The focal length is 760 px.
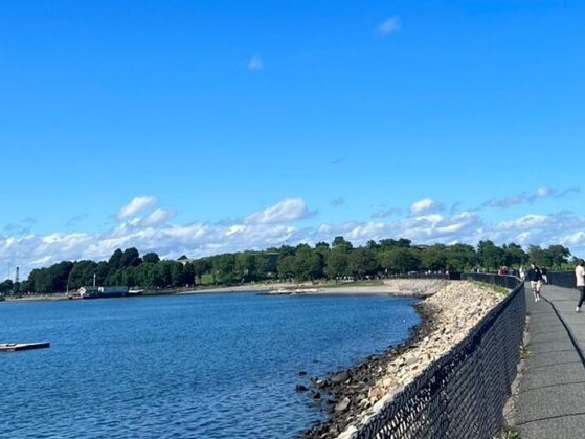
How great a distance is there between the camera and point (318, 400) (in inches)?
996

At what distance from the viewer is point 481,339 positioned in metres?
8.32

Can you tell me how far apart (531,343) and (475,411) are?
12.9m

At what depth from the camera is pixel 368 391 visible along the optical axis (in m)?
22.6

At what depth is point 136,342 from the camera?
58.3 meters

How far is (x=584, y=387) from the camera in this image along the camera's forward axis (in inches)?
439

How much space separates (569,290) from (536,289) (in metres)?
12.5

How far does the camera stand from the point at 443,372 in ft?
17.1

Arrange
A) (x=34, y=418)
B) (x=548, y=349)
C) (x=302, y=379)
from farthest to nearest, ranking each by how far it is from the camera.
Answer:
(x=302, y=379) > (x=34, y=418) > (x=548, y=349)

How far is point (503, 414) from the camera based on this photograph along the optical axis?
10.0 meters

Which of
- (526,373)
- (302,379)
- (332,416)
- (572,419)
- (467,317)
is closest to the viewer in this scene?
(572,419)

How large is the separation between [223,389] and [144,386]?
4.43 meters

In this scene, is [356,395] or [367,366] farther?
[367,366]

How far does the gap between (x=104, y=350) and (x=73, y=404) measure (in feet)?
81.3

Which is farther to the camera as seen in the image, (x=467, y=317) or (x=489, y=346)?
(x=467, y=317)

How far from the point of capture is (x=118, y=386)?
32723 millimetres

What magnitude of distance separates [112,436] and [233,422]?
3483mm

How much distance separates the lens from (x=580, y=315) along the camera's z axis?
83.8ft

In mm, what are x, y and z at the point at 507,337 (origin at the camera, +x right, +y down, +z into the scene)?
(3775, 2087, 13138)

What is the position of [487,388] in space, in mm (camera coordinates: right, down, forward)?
(2204, 1910, 8421)

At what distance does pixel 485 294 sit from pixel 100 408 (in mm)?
31000

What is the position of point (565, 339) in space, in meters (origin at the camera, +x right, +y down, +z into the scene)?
(6.63, 2.93, 18.08)

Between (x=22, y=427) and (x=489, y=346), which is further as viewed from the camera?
(x=22, y=427)
